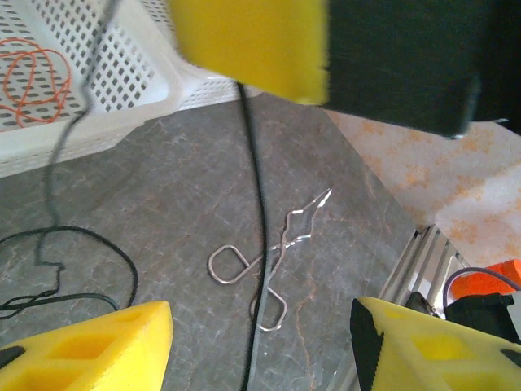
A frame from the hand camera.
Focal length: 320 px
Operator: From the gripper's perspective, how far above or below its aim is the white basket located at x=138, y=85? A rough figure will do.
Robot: Up by 3 cm.
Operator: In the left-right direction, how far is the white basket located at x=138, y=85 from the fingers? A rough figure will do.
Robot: Left by 12 cm.
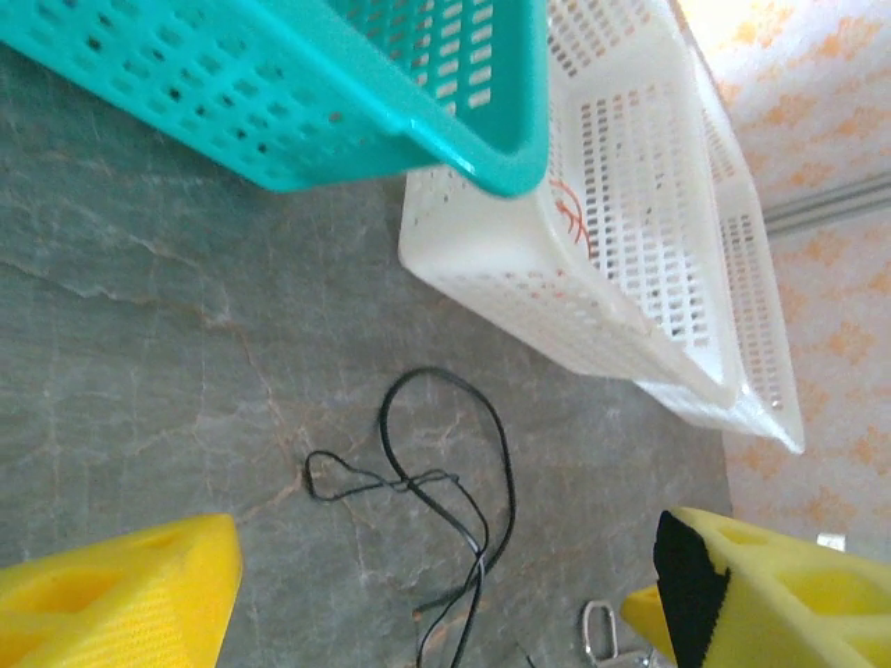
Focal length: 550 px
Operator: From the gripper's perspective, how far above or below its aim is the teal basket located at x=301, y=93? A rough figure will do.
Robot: Up by 7 cm.
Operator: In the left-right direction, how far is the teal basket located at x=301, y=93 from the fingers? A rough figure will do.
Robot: Left by 4 cm.
